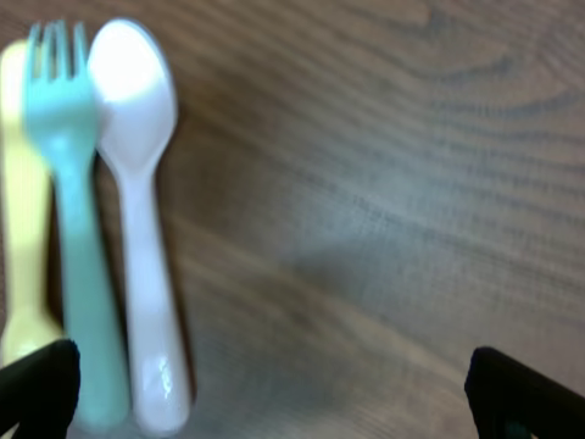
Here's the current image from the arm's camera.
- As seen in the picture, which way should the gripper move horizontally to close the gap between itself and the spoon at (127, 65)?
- Left
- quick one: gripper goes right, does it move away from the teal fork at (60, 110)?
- Yes
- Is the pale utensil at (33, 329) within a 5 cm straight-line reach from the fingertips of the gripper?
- No
